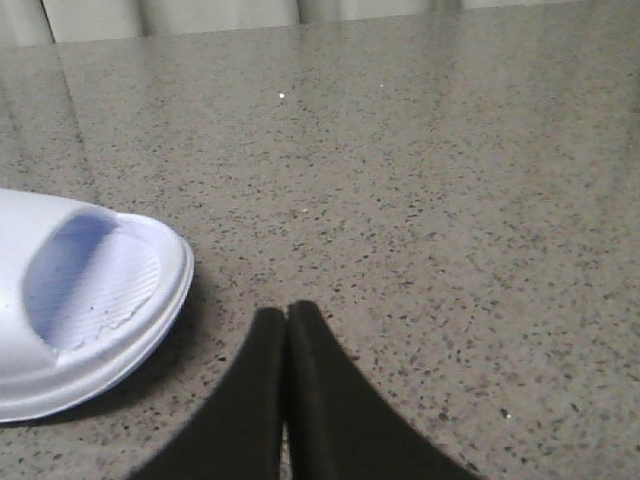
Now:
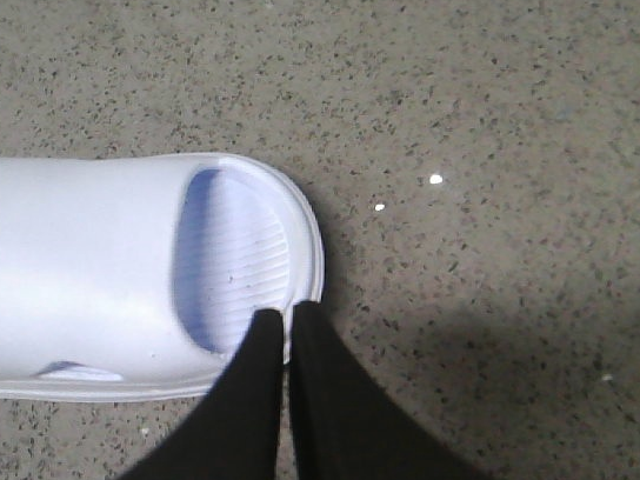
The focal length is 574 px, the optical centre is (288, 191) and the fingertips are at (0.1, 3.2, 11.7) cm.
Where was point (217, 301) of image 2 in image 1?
[69, 326]
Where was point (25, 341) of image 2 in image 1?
out of view
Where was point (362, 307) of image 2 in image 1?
[220, 358]
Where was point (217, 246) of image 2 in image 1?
[88, 286]
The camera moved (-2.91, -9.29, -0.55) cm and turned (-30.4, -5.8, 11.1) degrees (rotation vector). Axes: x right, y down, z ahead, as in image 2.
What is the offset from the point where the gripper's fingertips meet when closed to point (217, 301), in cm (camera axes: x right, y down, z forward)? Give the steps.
Same point in image 1: (69, 326)
Lens distortion: small
Without the rotation = (69, 326) rotated by (30.4, 5.8, -11.1) degrees = (133, 50)
Shift in y = 50 − 301 = -251 px
Pixels from centre = 50 − 191 = -141 px
Depth = (focal length × move down − pixels from centre × move ahead) / shift = (574 × (-9.29) − (-141) × (-0.55)) / (-251) = (-5332.46 − 77.55) / (-251) = -5410.01 / (-251) = 21.6 cm
Right of the camera = (x − centre x) × depth / focal length = (217 − 288) × 21.6 / 574 = -2.7 cm
Down from the camera = (y − centre y) × depth / focal length = (301 − 191) × 21.6 / 574 = 4.1 cm
From the fingertips = (right, down, depth) − fingertips = (-2.7, 4.1, 21.6) − (0.1, 3.2, 11.7) = (-2.8, 0.9, 9.9) cm
Between the fingers? no
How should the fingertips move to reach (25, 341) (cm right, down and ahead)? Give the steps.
Same point in image 1: out of view, so can't triangulate
Depth by eye ≈ 19.2 cm
Right of the camera = (x − centre x) × depth / focal length = (25 − 288) × 19.2 / 574 = -8.8 cm
Down from the camera = (y − centre y) × depth / focal length = (341 − 191) × 19.2 / 574 = 5.0 cm
From the fingertips = (right, down, depth) − fingertips = (-8.8, 5.0, 19.2) − (0.1, 3.2, 11.7) = (-8.9, 1.8, 7.5) cm
Between the fingers? no
